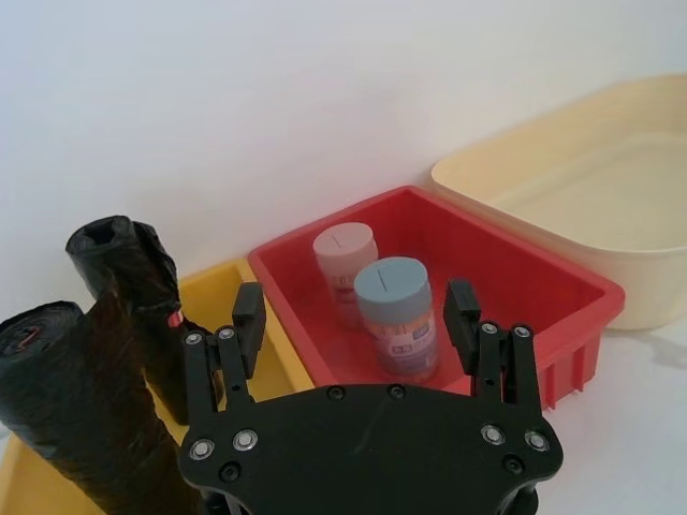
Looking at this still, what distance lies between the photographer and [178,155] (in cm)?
33.8

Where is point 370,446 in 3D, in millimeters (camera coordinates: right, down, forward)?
(7, 47, 106)

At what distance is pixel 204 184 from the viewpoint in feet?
1.17

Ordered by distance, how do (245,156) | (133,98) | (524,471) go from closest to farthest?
(524,471)
(133,98)
(245,156)

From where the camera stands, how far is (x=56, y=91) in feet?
0.94

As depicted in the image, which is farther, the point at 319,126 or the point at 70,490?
the point at 319,126

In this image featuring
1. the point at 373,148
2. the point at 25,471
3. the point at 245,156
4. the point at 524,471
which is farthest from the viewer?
the point at 373,148

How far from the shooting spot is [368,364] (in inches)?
13.13

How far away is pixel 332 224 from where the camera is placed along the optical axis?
40.9 centimetres

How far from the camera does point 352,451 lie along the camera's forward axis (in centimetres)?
10.5

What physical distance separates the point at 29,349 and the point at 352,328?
0.25m

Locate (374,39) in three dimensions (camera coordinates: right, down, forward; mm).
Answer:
(28, -195, 373)

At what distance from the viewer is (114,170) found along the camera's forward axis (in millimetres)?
321

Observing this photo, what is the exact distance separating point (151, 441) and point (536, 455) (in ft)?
0.57

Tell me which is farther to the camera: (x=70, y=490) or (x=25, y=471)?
(x=70, y=490)

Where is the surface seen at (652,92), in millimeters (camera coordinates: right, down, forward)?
(377, -202, 510)

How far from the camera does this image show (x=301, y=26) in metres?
0.34

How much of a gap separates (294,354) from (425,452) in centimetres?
16.7

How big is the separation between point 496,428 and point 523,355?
0.04 metres

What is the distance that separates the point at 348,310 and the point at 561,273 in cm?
16.4

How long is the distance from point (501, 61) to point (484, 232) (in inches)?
8.73

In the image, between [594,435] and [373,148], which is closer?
[594,435]

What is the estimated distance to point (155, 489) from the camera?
0.20 m
